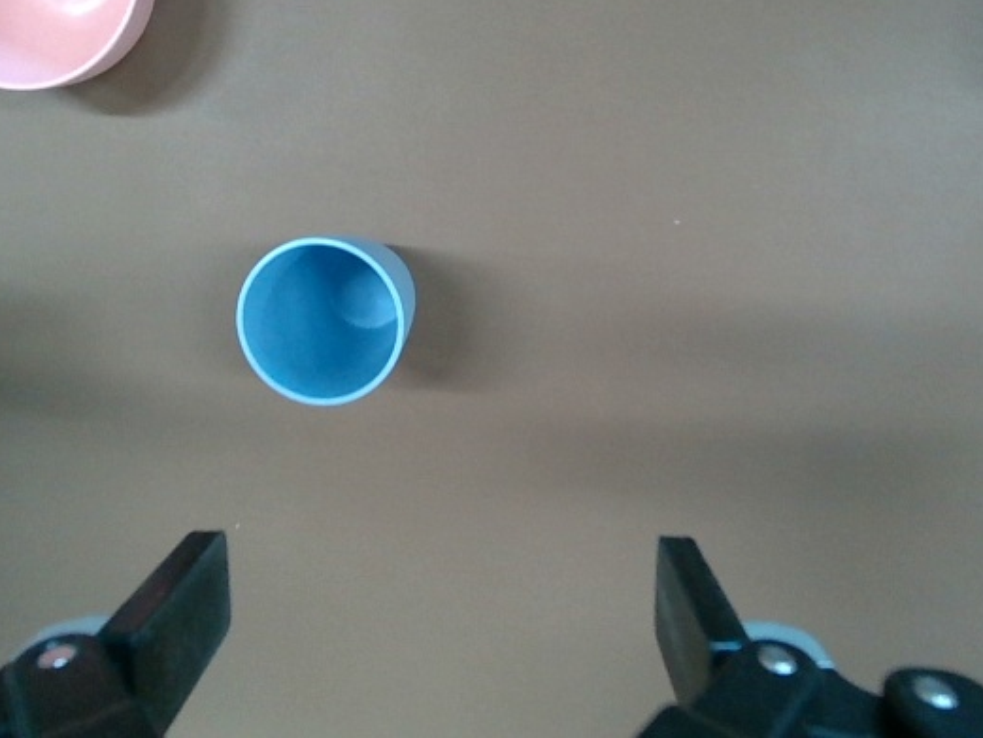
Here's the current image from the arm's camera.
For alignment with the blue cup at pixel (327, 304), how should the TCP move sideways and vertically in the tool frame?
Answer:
88mm left, 18mm up
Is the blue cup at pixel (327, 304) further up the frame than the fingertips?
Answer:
yes
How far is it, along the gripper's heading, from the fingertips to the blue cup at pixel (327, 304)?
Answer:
277mm
